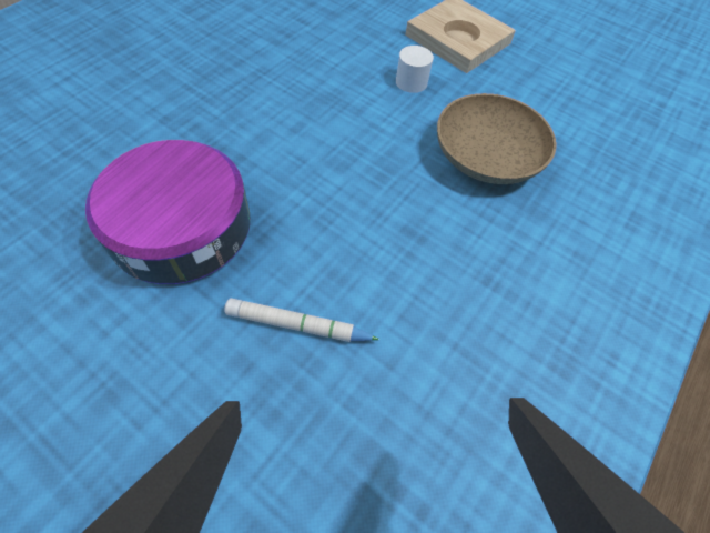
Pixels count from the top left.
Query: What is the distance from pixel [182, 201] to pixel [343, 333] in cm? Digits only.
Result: 11.3
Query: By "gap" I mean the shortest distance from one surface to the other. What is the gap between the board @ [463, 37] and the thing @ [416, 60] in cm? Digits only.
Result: 3.0
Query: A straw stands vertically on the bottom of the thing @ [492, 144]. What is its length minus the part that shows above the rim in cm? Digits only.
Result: 1.7
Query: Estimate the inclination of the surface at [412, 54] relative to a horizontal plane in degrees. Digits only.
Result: 0
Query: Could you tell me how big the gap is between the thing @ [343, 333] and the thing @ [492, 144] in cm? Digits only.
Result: 12.5
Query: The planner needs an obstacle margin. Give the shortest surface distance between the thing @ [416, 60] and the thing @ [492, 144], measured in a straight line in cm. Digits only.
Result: 3.9
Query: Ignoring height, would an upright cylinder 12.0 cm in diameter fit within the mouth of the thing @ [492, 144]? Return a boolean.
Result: false
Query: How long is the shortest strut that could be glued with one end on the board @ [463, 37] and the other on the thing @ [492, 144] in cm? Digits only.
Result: 5.2
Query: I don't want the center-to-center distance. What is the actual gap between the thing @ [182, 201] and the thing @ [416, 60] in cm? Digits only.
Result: 15.7
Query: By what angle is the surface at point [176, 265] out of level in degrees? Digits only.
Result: 90
